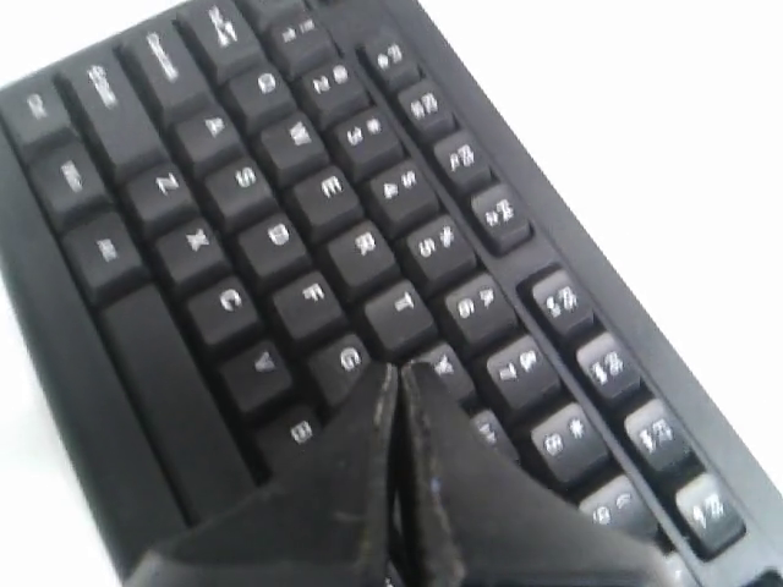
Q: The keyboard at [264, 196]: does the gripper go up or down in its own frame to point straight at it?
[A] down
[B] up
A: B
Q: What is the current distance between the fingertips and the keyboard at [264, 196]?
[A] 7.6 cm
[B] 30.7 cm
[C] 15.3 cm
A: A
